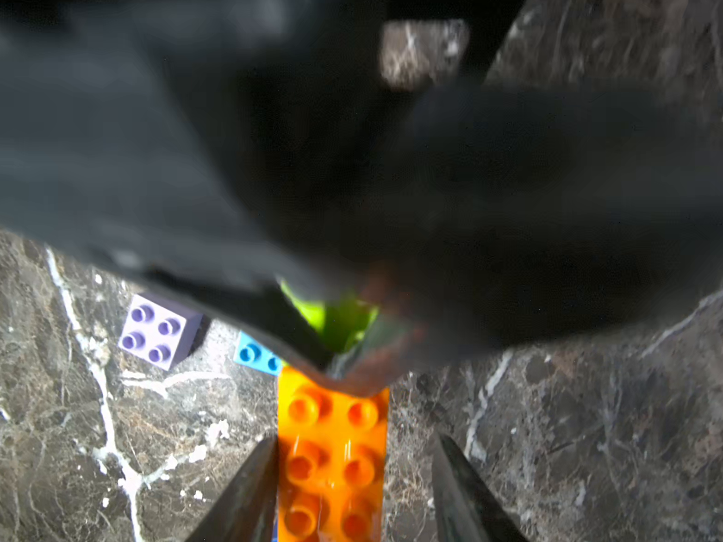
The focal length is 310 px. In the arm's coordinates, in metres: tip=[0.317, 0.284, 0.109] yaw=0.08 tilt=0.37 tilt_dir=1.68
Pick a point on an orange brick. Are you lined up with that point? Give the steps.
Orange brick: at (331, 426)
Going straight down, the gripper lands at: (352, 451)
Gap right in the picture ~ -0.005 m
Gap up in the picture ~ 0.010 m
Picture right, in the arm's axes = (cos(yaw), sin(yaw)) = (cos(0.08), sin(0.08)) = (0.997, 0.080)
Picture up, in the arm's axes = (-sin(yaw), cos(yaw)) = (-0.080, 0.997)
Move = gap right * picture right + gap up * picture up = -0.005 * (0.997, 0.080) + 0.010 * (-0.080, 0.997) = (-0.006, 0.010) m
Goal = tip + move = (0.317, 0.284) + (-0.006, 0.010) = (0.311, 0.294) m
Length of the move = sqrt((-0.006)**2 + 0.010**2) = 0.012 m
Lined up (within 0.02 m)? 0.012 < 0.02, so yes
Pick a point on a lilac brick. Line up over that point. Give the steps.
Lilac brick: at (161, 325)
Going straight down, the gripper lands at: (352, 451)
Gap right in the picture ~ -0.106 m
Gap up in the picture ~ 0.017 m
Picture right, in the arm's axes = (cos(yaw), sin(yaw)) = (cos(0.08), sin(0.08)) = (0.997, 0.080)
Picture up, in the arm's axes = (-sin(yaw), cos(yaw)) = (-0.080, 0.997)
Move = gap right * picture right + gap up * picture up = -0.106 * (0.997, 0.080) + 0.017 * (-0.080, 0.997) = (-0.107, 0.008) m
Goal = tip + move = (0.317, 0.284) + (-0.107, 0.008) = (0.210, 0.292) m
Length of the move = sqrt((-0.107)**2 + 0.008**2) = 0.107 m
Lined up to begin with (within 0.02 m)? 0.107 >= 0.02, so no
